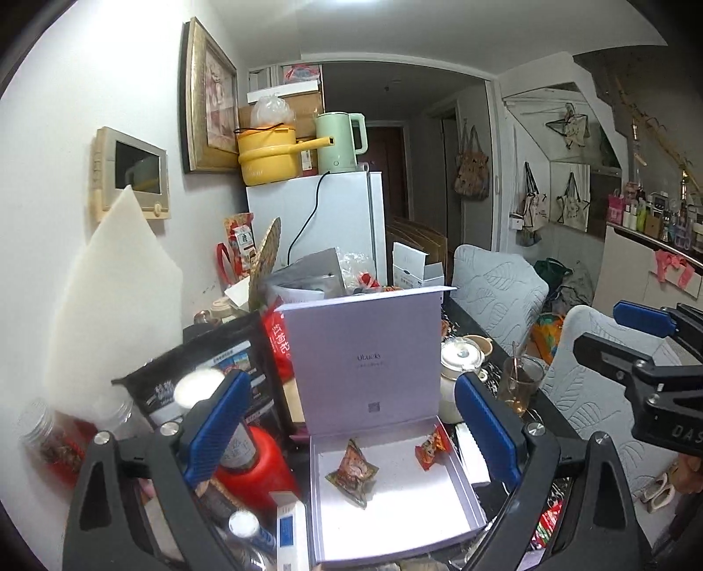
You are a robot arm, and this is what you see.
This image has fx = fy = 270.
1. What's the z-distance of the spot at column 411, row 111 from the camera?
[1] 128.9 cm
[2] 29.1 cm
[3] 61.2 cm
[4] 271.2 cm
[4]
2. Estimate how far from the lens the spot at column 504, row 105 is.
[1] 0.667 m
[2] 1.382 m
[2]
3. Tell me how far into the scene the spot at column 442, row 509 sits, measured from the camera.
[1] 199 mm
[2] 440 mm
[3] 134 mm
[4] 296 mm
[4]
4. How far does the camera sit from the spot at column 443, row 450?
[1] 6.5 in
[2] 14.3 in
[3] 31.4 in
[2]
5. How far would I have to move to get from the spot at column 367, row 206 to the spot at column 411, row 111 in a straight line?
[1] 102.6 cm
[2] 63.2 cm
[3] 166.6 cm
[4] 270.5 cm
[4]
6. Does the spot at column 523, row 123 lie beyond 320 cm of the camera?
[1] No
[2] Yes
[1]
